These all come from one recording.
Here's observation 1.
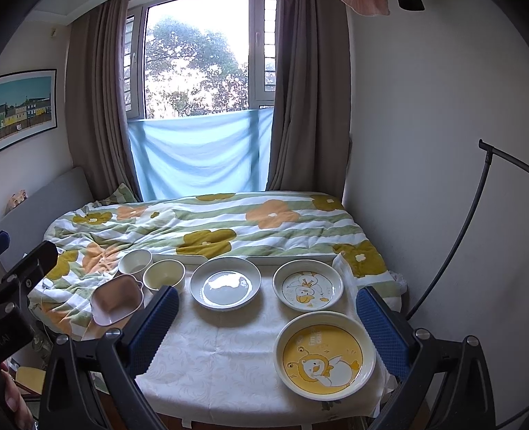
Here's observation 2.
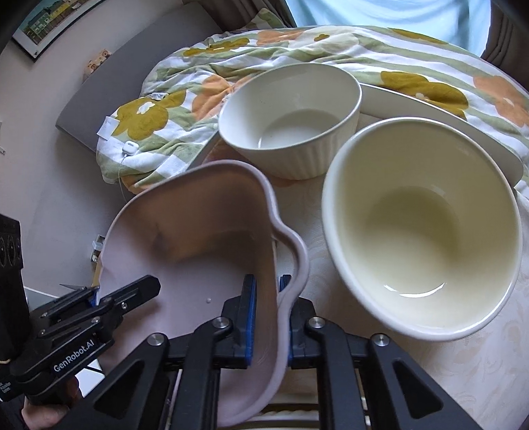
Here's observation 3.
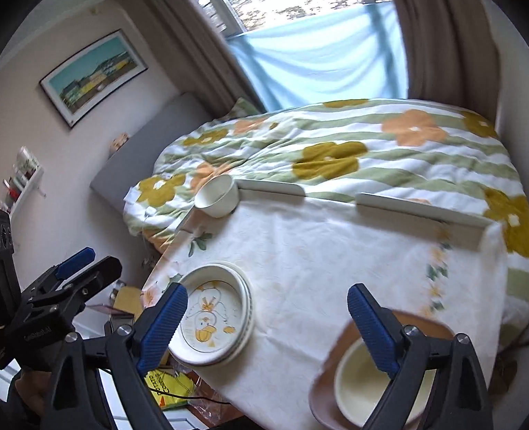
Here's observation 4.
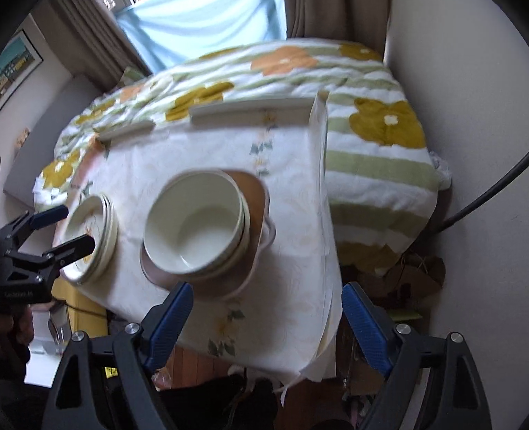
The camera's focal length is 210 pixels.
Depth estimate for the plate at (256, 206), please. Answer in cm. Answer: approx. 21.2cm
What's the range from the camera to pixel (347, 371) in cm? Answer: approx. 60.8cm
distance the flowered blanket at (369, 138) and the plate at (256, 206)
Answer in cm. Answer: approx. 47.5cm
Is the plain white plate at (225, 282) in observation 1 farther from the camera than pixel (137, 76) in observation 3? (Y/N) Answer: N
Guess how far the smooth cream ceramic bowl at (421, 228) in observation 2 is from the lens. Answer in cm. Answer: approx. 11.5cm
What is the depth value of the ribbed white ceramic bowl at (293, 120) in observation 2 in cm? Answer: approx. 19.8cm
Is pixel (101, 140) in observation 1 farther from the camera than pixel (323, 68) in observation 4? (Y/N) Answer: Y
